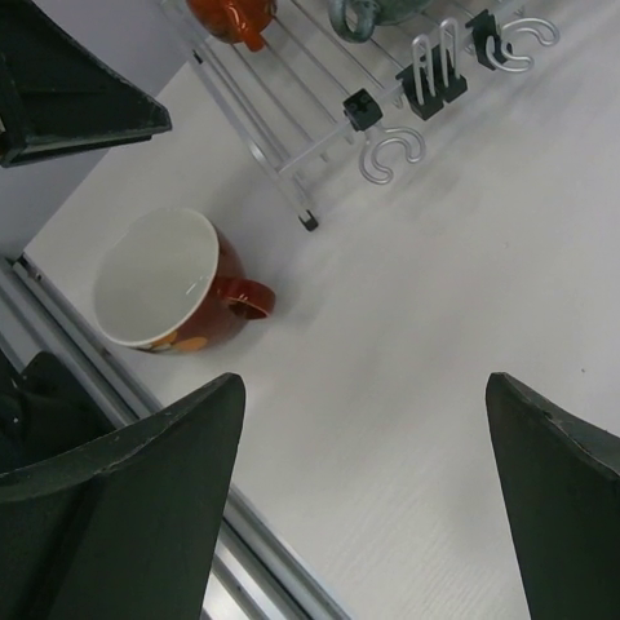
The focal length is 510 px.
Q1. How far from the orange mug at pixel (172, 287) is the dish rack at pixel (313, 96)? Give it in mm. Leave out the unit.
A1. 225

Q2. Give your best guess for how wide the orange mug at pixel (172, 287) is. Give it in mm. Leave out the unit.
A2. 104

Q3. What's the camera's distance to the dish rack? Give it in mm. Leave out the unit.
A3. 483

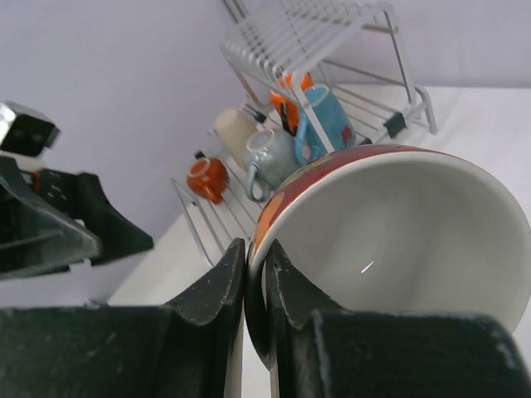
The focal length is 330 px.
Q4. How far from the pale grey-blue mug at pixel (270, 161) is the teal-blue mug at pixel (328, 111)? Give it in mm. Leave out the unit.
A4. 118

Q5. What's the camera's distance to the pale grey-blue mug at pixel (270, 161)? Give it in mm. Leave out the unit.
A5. 512

